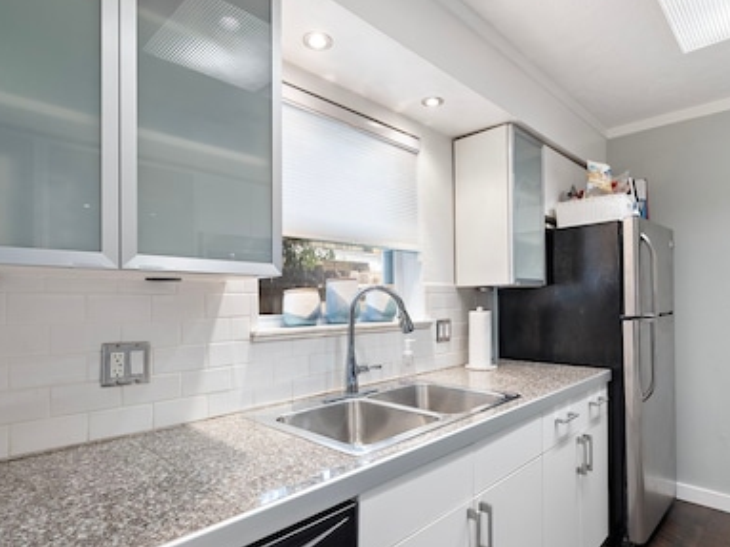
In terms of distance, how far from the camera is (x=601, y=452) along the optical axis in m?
2.15

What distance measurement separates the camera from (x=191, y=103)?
113cm

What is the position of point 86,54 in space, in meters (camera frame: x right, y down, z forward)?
(-0.56, -0.45, 0.99)

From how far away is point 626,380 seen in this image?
2174 millimetres

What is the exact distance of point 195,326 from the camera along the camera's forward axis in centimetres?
144

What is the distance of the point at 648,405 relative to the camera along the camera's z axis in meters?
2.24

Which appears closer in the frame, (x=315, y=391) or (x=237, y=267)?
(x=237, y=267)

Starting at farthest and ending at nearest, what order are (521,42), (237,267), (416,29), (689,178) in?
(689,178), (521,42), (416,29), (237,267)

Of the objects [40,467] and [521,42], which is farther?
[521,42]

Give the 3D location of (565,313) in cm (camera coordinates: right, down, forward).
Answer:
(110, 22, 243)

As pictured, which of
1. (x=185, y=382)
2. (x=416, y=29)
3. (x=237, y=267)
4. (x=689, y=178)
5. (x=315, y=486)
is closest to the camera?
(x=315, y=486)

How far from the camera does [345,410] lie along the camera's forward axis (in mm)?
1690

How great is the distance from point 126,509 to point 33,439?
492 millimetres

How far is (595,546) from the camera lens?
6.71 feet

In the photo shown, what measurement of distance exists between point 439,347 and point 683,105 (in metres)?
2.20

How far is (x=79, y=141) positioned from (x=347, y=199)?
1161 millimetres

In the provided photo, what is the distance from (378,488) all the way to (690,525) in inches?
97.4

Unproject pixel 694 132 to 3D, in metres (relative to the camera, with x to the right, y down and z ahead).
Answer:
(2.09, -0.88, 2.82)

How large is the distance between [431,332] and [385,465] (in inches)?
50.9

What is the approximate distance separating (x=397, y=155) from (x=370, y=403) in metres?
1.19

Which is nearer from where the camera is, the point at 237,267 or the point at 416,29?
the point at 237,267

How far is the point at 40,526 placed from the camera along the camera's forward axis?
0.78m

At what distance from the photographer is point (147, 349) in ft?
4.35
